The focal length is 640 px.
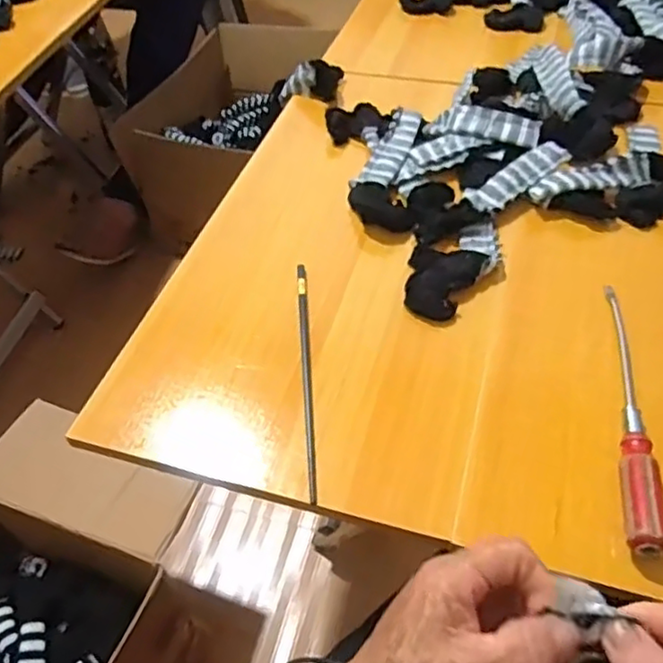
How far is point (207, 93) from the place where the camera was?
4.975 feet

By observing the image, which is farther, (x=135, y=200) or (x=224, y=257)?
(x=135, y=200)

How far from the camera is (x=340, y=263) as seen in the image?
2.004 feet

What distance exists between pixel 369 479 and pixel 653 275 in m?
0.327

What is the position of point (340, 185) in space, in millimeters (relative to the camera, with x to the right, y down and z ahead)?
(10, -160, 699)

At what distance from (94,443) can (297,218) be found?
11.91 inches

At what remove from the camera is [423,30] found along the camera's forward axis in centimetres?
92.5

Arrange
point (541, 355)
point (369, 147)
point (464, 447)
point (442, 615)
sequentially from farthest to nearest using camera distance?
point (369, 147), point (541, 355), point (464, 447), point (442, 615)

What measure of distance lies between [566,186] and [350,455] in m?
0.353

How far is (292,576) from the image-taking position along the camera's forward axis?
914 mm

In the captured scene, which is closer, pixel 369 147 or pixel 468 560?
pixel 468 560

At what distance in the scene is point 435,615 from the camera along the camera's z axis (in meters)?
0.294

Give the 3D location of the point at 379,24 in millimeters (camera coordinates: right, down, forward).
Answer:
(71, -452, 942)

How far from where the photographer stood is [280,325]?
55.9 cm

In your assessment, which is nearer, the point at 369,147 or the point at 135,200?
the point at 369,147

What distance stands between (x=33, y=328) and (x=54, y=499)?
592 mm

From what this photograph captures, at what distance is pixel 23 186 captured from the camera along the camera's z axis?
5.493 ft

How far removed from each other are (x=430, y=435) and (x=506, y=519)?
80mm

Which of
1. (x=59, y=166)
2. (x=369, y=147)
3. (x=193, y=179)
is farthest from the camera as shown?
(x=59, y=166)

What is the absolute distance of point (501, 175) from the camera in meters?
0.646

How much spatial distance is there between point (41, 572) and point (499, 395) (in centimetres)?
58.0

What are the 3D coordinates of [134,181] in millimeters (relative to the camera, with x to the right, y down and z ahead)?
(-414, -314, 1341)

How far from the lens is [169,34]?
5.107ft
